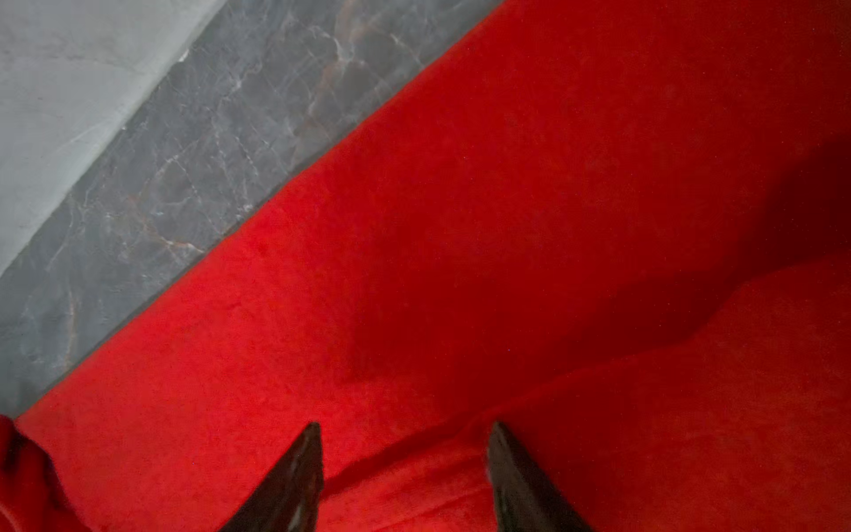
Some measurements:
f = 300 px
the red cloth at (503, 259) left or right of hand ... right
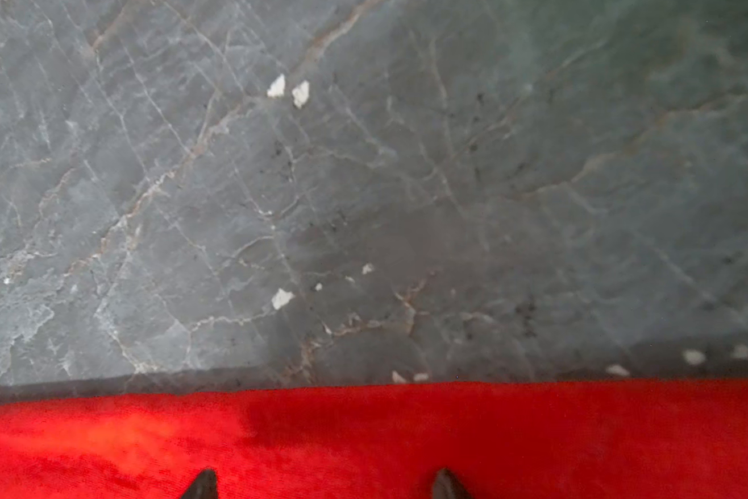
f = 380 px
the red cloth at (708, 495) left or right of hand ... right
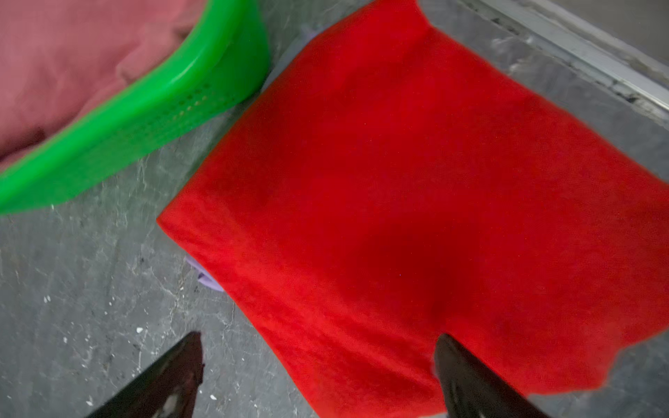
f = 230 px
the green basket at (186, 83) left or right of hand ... left
